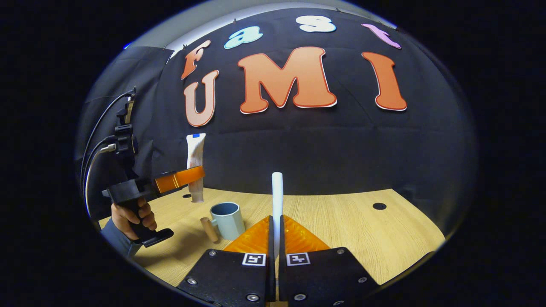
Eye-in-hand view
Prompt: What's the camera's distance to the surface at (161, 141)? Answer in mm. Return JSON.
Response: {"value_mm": 648}

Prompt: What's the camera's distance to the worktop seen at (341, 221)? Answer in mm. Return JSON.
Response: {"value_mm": 337}

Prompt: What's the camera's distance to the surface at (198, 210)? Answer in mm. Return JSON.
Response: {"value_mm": 451}

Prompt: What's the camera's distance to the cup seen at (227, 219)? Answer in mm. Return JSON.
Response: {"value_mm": 292}

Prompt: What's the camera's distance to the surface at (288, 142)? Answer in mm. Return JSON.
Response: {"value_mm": 479}

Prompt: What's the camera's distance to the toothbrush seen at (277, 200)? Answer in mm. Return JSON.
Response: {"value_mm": 136}

